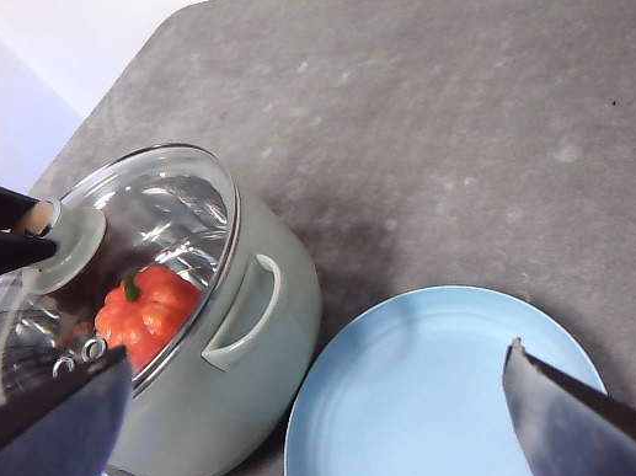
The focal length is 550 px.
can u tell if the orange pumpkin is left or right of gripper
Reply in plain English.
With respect to the fingers, the orange pumpkin is located on the left.
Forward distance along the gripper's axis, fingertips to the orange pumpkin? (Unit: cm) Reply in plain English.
The gripper's remaining advance to be level with the orange pumpkin is 24.4 cm.
